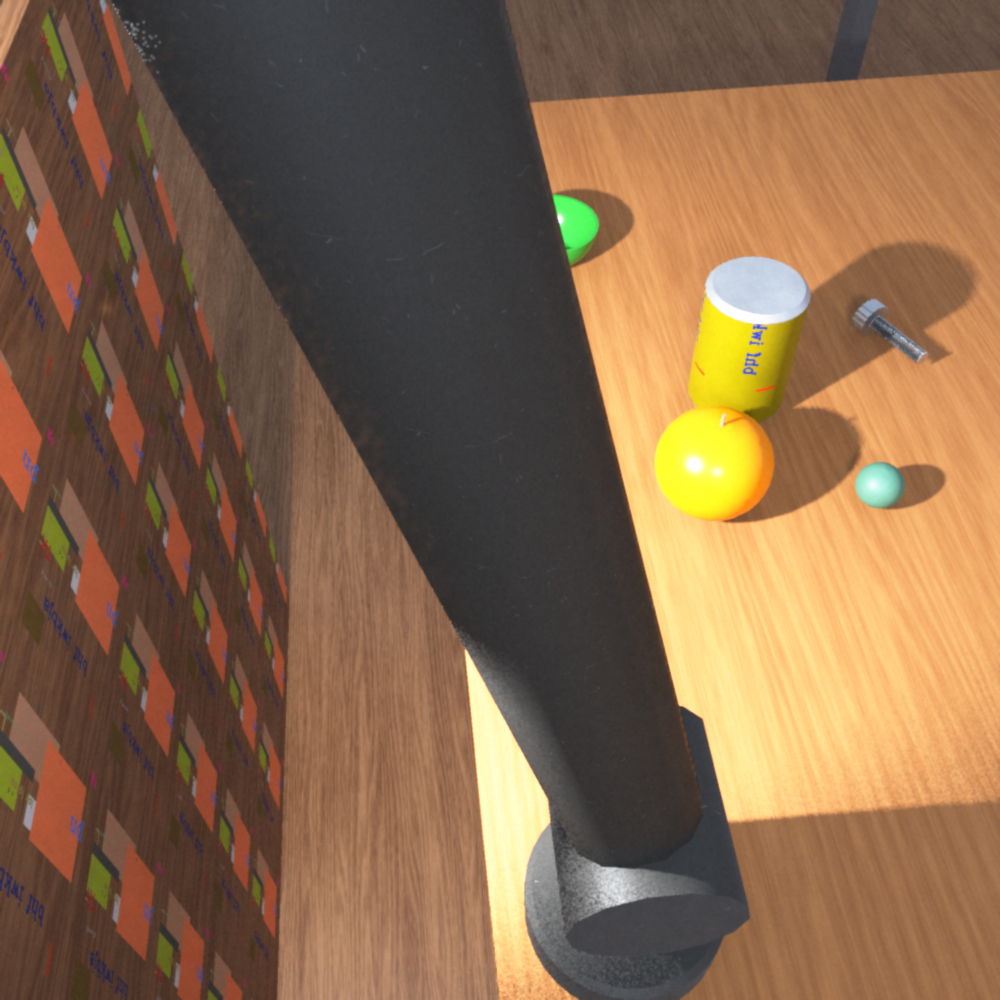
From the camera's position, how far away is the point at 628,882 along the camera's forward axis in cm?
42.3

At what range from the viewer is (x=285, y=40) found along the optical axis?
150 millimetres

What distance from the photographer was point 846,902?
56.1cm

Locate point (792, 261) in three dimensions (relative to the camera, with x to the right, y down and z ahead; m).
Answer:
(0.264, -0.215, 0.924)

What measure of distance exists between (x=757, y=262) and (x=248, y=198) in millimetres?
627

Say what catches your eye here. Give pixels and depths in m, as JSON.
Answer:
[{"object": "can", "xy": [748, 336], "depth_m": 0.721}]

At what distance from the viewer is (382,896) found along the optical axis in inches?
57.12

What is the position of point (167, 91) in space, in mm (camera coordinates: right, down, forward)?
(-54, -66, 166)

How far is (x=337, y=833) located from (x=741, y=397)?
102.8 centimetres

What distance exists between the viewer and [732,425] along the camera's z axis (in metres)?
0.690

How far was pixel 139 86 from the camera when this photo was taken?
9.598 feet

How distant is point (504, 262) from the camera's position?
0.632 feet

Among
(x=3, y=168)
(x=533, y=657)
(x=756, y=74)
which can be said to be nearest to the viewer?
(x=533, y=657)

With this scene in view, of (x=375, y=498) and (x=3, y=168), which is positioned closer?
(x=3, y=168)

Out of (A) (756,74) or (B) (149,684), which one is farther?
(A) (756,74)

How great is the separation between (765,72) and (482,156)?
3.077 m

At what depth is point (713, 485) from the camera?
68.2cm

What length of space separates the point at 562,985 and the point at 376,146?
0.479m
